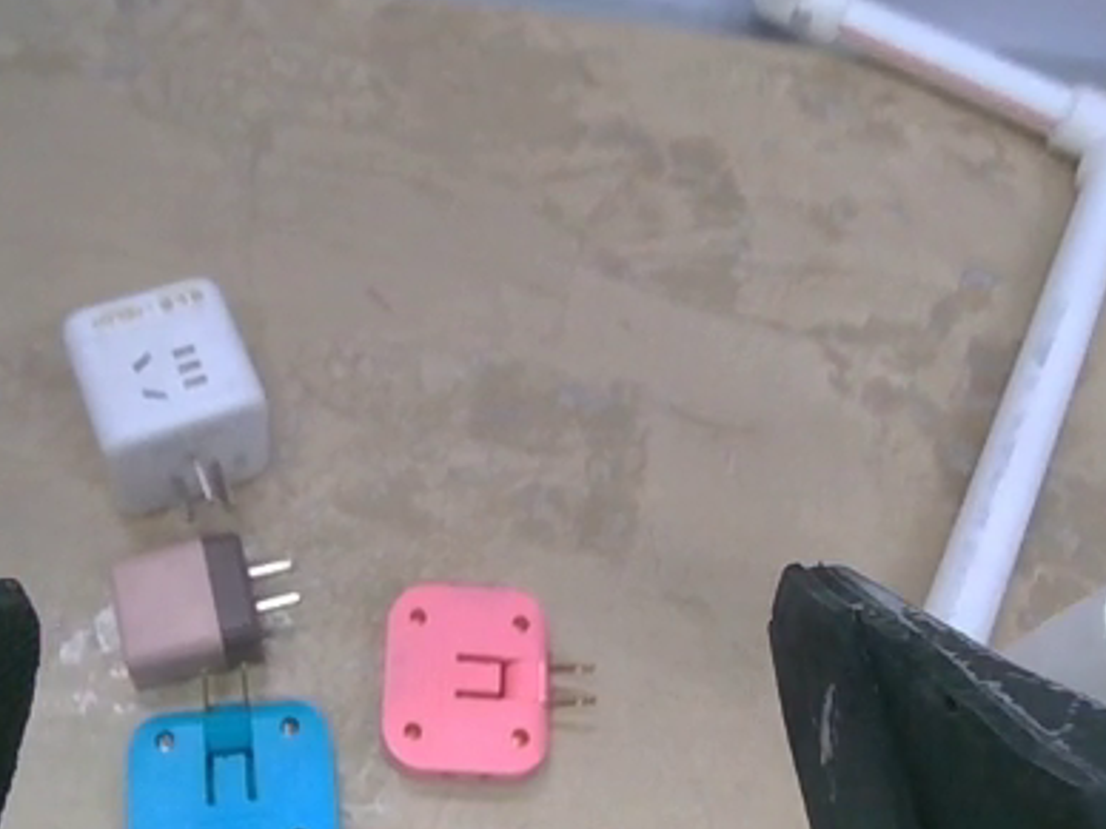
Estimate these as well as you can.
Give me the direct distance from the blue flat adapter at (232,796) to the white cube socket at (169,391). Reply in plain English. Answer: The distance is about 132mm.
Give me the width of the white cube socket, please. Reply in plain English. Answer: 57mm
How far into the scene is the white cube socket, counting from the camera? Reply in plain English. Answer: Approximately 408mm.
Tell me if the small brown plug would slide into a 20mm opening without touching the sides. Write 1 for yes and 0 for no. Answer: 0
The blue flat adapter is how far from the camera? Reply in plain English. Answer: Approximately 384mm.
